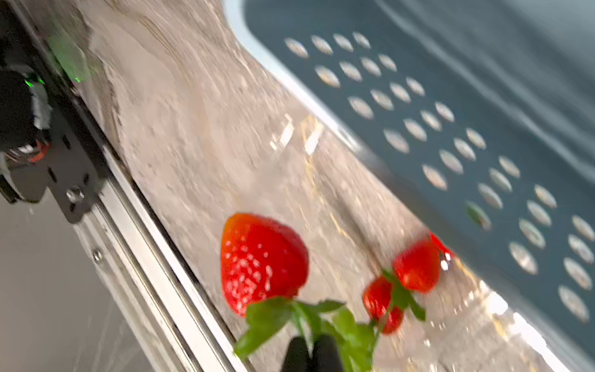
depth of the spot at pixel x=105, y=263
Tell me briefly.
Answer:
From the viewpoint of this photo, the spot at pixel x=105, y=263 is 37.0 cm away.
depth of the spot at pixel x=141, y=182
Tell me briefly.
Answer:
From the viewpoint of this photo, the spot at pixel x=141, y=182 is 32.7 cm away.
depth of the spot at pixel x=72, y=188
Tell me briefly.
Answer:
From the viewpoint of this photo, the spot at pixel x=72, y=188 is 35.7 cm away.
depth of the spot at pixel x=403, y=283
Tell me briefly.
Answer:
From the viewpoint of this photo, the spot at pixel x=403, y=283 is 20.3 cm away.
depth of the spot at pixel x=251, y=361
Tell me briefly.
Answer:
From the viewpoint of this photo, the spot at pixel x=251, y=361 is 29.8 cm away.
